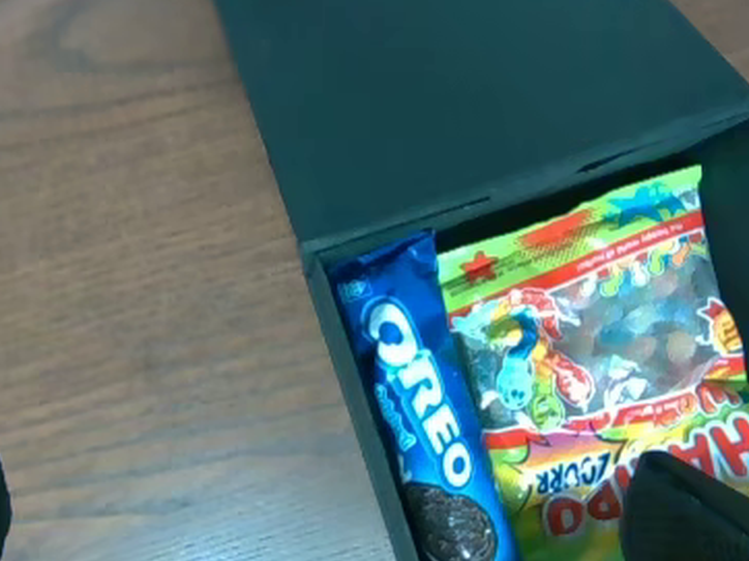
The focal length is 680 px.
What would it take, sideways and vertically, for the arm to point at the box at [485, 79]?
79 mm right and 7 mm up.
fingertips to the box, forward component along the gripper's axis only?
Still 231 mm.
